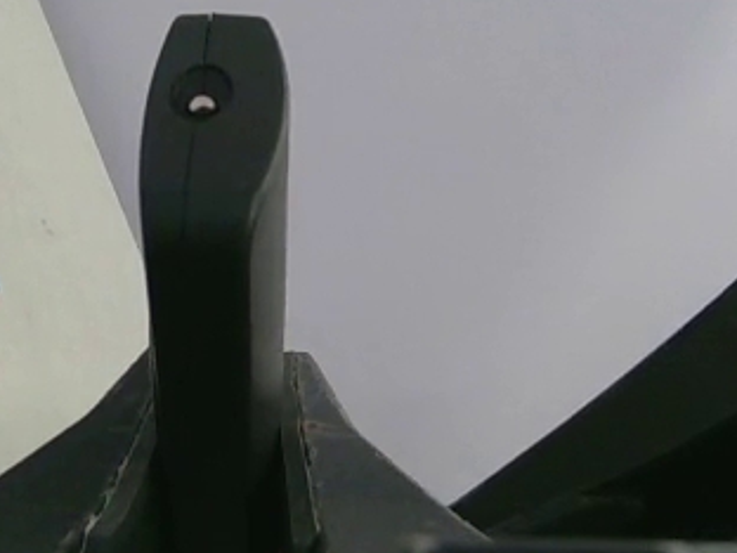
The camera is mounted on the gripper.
Q: camera to point (646,495) distance pls
Roughly is fine.
A: 173mm
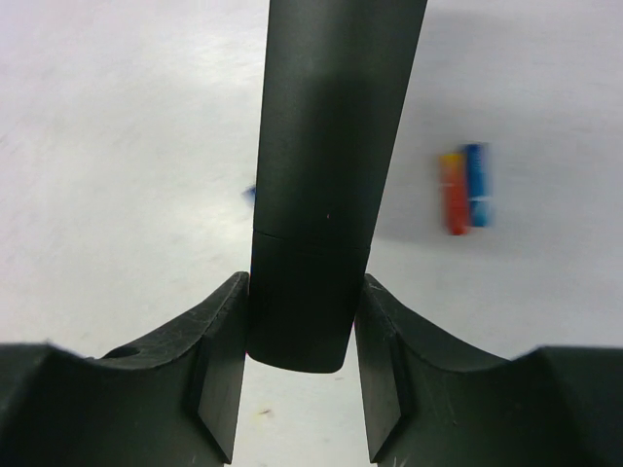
Q: camera to point (563,169) distance pls
Roughly is fine.
A: 190mm
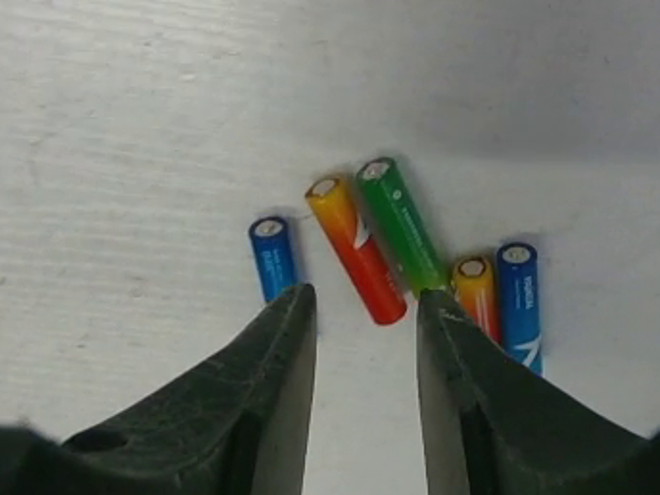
Q: camera to point (47,2) distance pls
Roughly is fine.
A: 161mm
